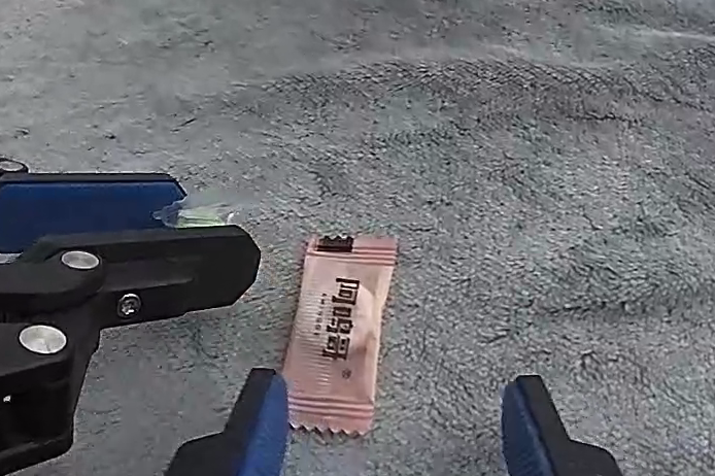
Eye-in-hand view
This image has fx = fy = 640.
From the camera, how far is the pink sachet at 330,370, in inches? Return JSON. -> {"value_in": 5.3}
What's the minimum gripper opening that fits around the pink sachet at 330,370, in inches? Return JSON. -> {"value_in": 0.8}
